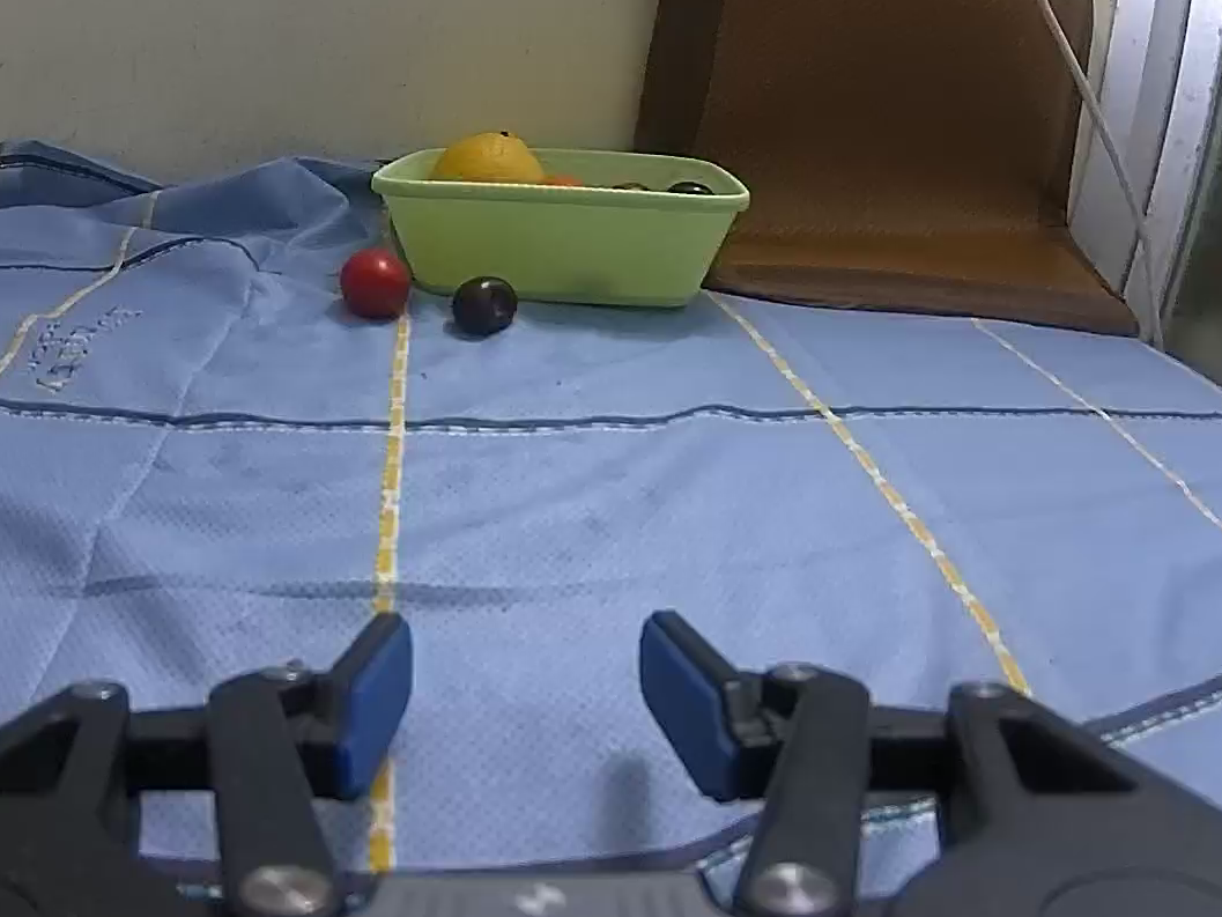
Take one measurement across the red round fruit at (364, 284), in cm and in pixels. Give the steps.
Actual span: about 2.9 cm
Edges: (340, 288), (409, 278)
Span in the image = sqrt((409 - 340)^2 + (288 - 278)^2) = 70 px
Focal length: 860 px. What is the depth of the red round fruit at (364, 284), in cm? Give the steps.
Distance = focal length * actual span / span in the image = 860 * 2.9 / 70 = 35.6 cm
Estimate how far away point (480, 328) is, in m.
0.340
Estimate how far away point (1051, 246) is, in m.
0.569
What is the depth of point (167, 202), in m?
0.440
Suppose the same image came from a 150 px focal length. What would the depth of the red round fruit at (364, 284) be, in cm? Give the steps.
Distance = focal length * actual span / span in the image = 150 * 2.9 / 70 = 6.2 cm
